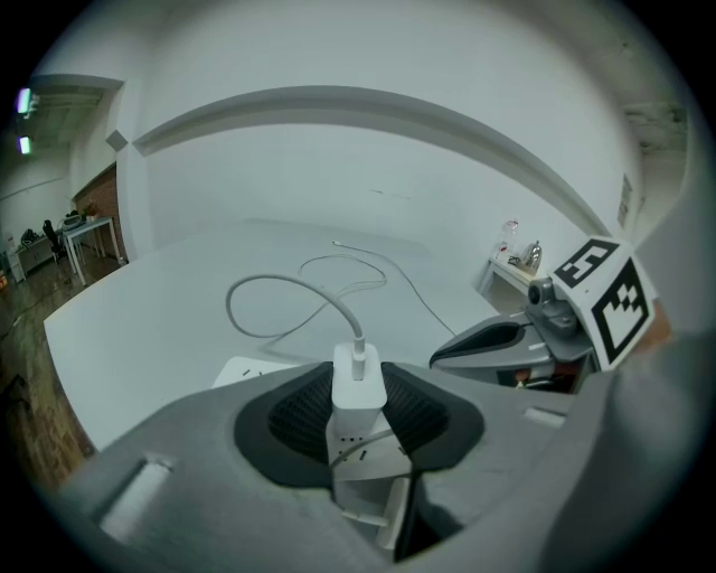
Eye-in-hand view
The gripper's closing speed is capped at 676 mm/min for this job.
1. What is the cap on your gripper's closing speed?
My gripper's closing speed is capped at 676 mm/min.
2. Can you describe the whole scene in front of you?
A gripper with black finger pads holds a white charger above a power strip, and a pale cable curls across a white table. Another gripper carrying a black-and-white marker cube is on the right. Behind are plain white walls, and an open area with a wooden floor and a desk is visible on the left.
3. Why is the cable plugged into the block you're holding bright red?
It isn't red; the cable is white or pale grey.
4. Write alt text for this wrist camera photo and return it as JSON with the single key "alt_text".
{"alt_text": "Fisheye view of a gripper holding a white charger with a cable over a white table, with a power strip below and a second gripper to the right."}
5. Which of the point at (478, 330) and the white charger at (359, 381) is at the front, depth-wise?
the white charger at (359, 381)
